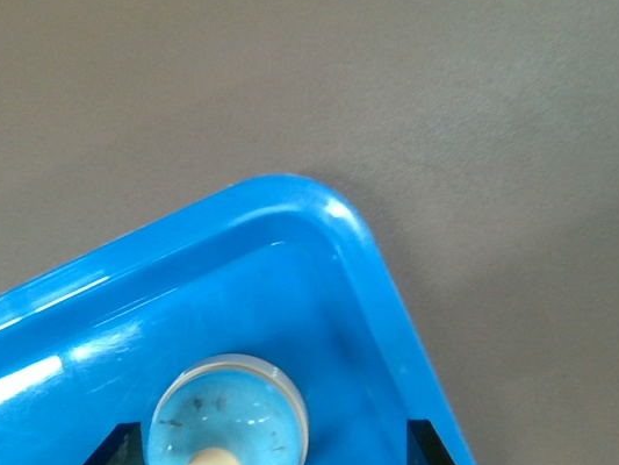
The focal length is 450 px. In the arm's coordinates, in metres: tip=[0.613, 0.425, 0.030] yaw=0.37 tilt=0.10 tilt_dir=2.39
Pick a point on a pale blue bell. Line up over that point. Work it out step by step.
Pale blue bell: at (228, 441)
Spot straight below the gripper: (274, 429)
Gap right in the picture: about -0.016 m
Gap up in the picture: about -0.001 m
Picture right, in the arm's axes = (cos(yaw), sin(yaw)) = (cos(0.37), sin(0.37)) = (0.932, 0.362)
Picture up, in the arm's axes = (-sin(yaw), cos(yaw)) = (-0.362, 0.932)
Move = gap right * picture right + gap up * picture up = -0.016 * (0.932, 0.362) + (-0.001) * (-0.362, 0.932) = (-0.015, -0.007) m
New position = tip + move = (0.613, 0.425) + (-0.015, -0.007) = (0.598, 0.418) m
Distance to move = sqrt((-0.015)^2 + (-0.007)^2) = 0.017 m
Lined up before moving (within 0.02 m)? 0.017 < 0.02, so yes
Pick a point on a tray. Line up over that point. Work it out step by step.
Tray: at (70, 322)
Spot straight below the gripper: (274, 429)
Gap right in the picture: about -0.083 m
Gap up in the picture: about 0.038 m
Picture right, in the arm's axes = (cos(yaw), sin(yaw)) = (cos(0.37), sin(0.37)) = (0.932, 0.362)
Picture up, in the arm's axes = (-sin(yaw), cos(yaw)) = (-0.362, 0.932)
Move = gap right * picture right + gap up * picture up = -0.083 * (0.932, 0.362) + 0.038 * (-0.362, 0.932) = (-0.091, 0.005) m
New position = tip + move = (0.613, 0.425) + (-0.091, 0.005) = (0.522, 0.430) m
Distance to move = sqrt((-0.091)^2 + 0.005^2) = 0.091 m
Lined up before moving (within 0.02 m)? 0.091 >= 0.02, so no
